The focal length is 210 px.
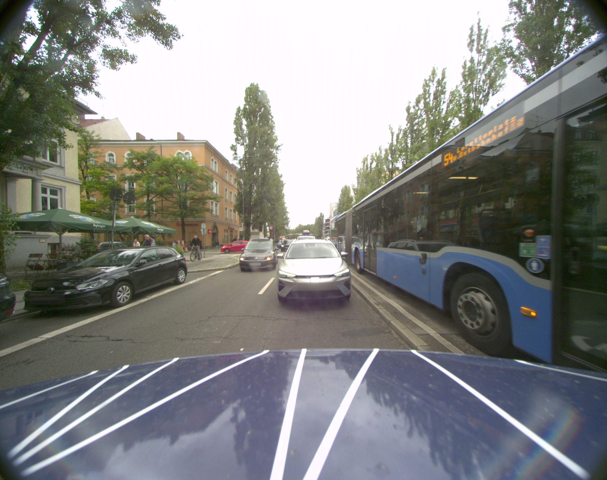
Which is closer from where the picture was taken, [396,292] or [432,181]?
[432,181]

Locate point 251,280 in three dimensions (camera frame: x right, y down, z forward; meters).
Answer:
(-2.23, 1.60, 8.86)

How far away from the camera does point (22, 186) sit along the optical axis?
476 inches

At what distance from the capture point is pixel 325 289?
4397 mm

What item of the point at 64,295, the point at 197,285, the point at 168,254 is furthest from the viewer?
the point at 197,285

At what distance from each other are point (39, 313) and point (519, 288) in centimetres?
803

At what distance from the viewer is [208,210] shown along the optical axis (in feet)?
101

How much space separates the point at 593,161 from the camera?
9.25 ft

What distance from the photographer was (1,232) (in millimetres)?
6523

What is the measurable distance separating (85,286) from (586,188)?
9.40 m

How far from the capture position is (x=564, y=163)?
3.09 meters

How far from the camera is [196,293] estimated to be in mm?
6993

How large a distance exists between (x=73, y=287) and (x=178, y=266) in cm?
305

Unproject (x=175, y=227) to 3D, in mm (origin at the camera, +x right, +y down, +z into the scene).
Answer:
(-20307, -2385, 33517)

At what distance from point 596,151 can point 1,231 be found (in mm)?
13110

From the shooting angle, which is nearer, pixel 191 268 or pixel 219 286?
pixel 219 286

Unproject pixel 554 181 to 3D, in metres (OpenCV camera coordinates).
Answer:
(3.83, -0.94, 3.26)

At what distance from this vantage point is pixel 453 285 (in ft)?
9.71

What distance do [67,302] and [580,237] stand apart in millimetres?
8920

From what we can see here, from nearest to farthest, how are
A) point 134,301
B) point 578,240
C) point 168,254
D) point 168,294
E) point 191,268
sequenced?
point 578,240, point 134,301, point 168,294, point 168,254, point 191,268

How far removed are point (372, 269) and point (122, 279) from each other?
6.57 m

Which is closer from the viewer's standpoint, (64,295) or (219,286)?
(64,295)

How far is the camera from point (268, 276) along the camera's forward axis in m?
9.82
